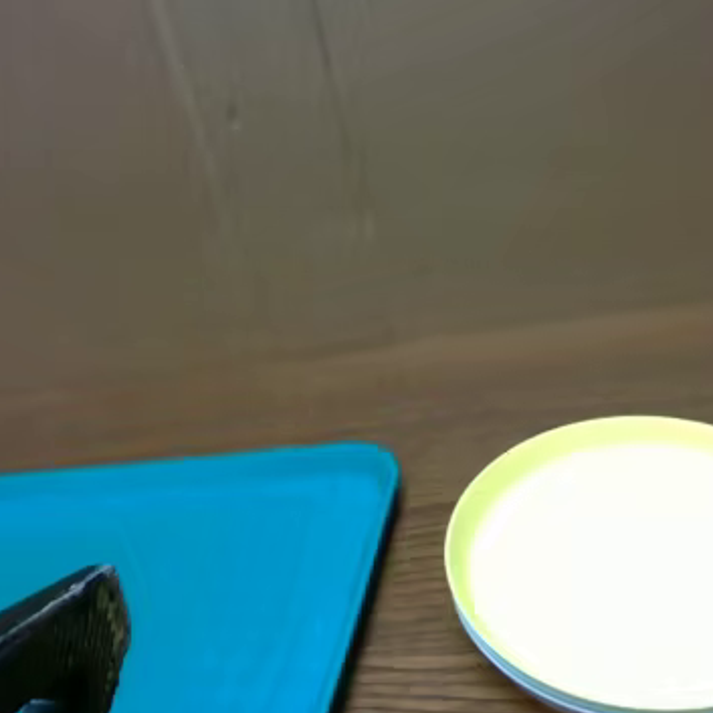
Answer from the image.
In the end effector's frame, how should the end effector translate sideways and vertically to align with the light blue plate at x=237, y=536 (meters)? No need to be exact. left: 0.13 / down: 0.20
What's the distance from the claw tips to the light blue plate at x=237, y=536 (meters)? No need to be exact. 0.36
